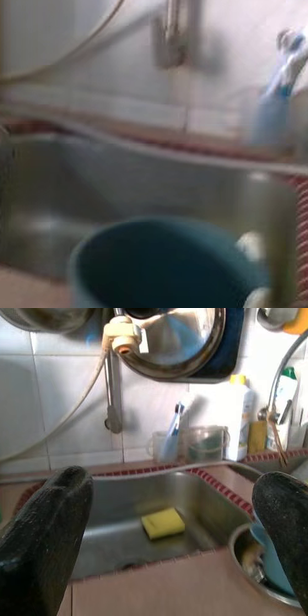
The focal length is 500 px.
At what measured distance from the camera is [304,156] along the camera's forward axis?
0.569 metres

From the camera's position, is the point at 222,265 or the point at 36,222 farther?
the point at 36,222

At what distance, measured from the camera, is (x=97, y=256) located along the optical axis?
0.224 metres

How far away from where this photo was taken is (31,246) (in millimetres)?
665

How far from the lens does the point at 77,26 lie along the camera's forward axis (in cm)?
70.5

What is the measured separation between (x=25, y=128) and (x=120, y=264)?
1.547 feet

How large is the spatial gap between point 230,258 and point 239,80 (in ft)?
1.528

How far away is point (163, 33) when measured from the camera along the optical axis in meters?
0.603

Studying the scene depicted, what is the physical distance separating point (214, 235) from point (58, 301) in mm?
144

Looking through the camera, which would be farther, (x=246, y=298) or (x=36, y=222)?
(x=36, y=222)

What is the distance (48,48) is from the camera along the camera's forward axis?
0.728 m

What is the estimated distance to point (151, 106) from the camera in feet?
2.334

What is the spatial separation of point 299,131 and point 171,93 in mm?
201

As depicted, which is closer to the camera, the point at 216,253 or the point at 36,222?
the point at 216,253

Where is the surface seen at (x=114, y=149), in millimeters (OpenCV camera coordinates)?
(-53, -7, 649)

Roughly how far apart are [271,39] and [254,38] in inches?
0.86

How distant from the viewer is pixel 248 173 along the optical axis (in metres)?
0.600

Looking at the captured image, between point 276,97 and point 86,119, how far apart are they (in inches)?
10.80

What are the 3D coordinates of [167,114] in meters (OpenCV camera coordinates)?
(0.019, -0.057, 0.708)

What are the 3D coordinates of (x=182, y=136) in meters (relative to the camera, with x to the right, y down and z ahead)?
(0.037, -0.024, 0.673)

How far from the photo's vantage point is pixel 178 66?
2.239ft
